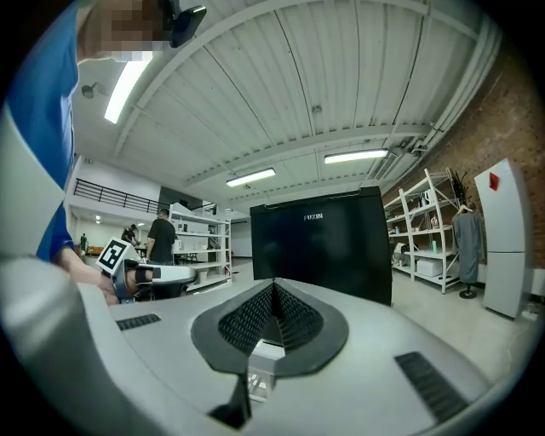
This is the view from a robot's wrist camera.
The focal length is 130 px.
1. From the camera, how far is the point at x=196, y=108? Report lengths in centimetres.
~129.9 centimetres
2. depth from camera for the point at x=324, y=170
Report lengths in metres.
~3.217 metres
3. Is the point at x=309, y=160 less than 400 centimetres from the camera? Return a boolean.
true
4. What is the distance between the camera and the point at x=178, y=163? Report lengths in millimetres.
~2386 millimetres
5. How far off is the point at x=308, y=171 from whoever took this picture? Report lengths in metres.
~3.234 metres
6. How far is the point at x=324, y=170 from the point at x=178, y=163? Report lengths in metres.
~3.627 metres
